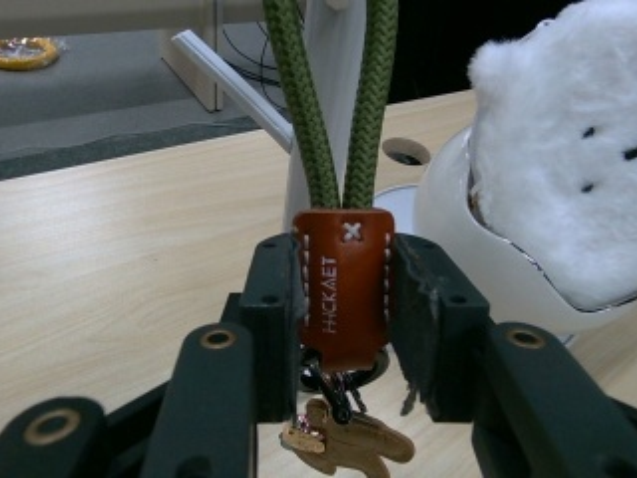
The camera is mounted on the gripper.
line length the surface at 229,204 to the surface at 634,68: 10.1 inches
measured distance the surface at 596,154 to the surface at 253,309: 7.9 inches
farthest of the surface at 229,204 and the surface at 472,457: the surface at 229,204
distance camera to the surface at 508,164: 7.9 inches
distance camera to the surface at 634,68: 7.7 inches
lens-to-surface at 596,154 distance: 8.1 inches
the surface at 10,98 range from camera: 59.5 inches
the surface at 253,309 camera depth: 2.9 inches
